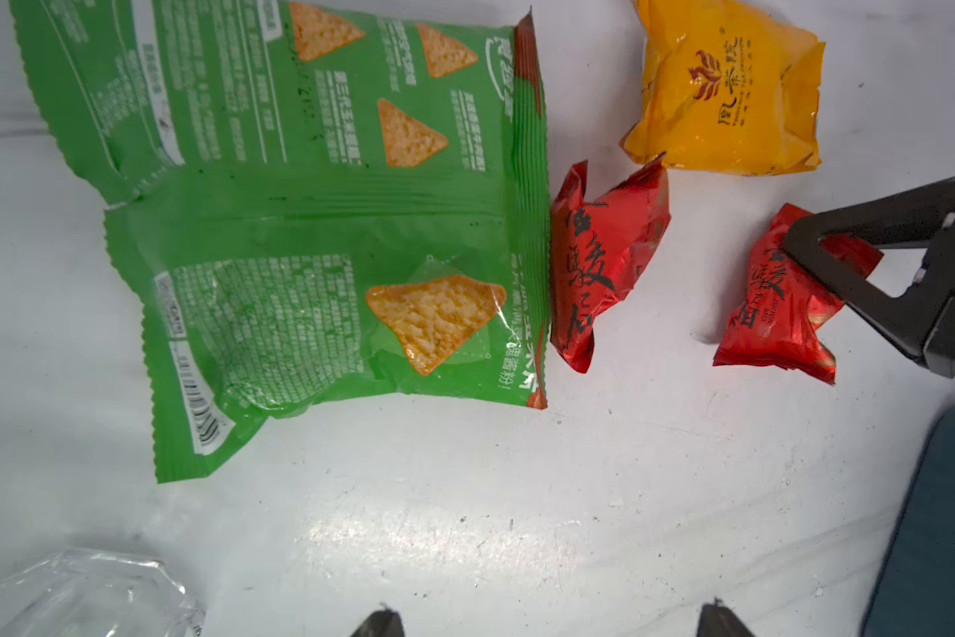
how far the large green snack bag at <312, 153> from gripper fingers approx. 120 mm
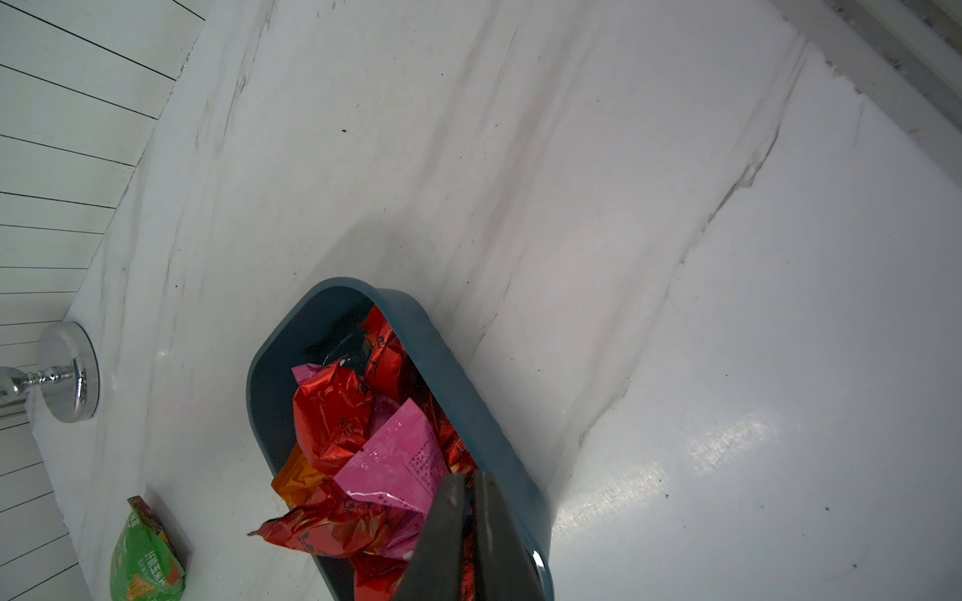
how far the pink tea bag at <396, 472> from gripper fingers approx. 105 mm
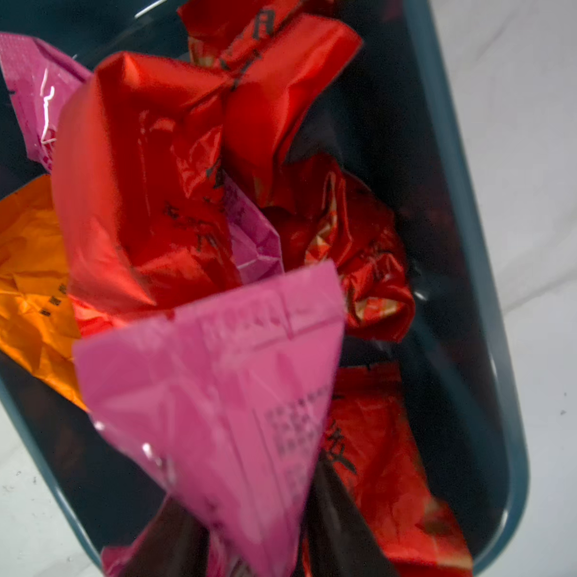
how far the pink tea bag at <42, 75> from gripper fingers approx. 137 mm
